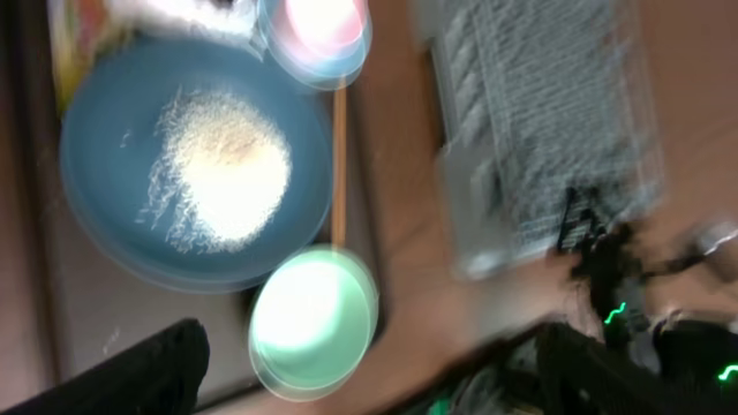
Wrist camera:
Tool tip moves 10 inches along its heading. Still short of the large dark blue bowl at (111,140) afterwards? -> Nope
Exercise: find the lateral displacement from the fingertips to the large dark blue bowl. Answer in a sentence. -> The arm's lateral step to align the jaws with the large dark blue bowl is 8.0 inches to the left.
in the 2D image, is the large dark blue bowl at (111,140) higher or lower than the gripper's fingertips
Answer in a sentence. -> In the 2D image, the large dark blue bowl at (111,140) appears higher than the gripper's fingertips.
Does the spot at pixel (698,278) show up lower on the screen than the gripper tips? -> Nope.
